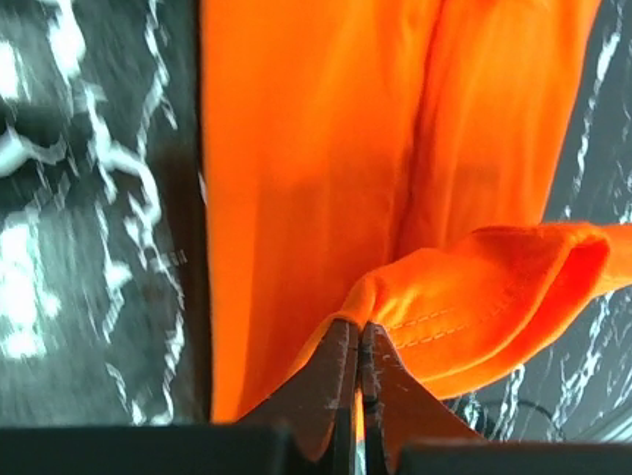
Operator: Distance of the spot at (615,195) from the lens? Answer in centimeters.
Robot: 40.8
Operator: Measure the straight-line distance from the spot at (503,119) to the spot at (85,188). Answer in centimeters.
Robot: 18.6
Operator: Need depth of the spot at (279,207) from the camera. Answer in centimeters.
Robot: 20.8
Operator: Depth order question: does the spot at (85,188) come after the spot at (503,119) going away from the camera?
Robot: No
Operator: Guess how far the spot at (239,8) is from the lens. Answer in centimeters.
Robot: 17.8
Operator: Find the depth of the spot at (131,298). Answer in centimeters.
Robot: 19.7
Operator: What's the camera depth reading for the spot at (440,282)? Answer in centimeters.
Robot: 17.6
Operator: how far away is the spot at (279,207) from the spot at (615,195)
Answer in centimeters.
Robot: 31.0
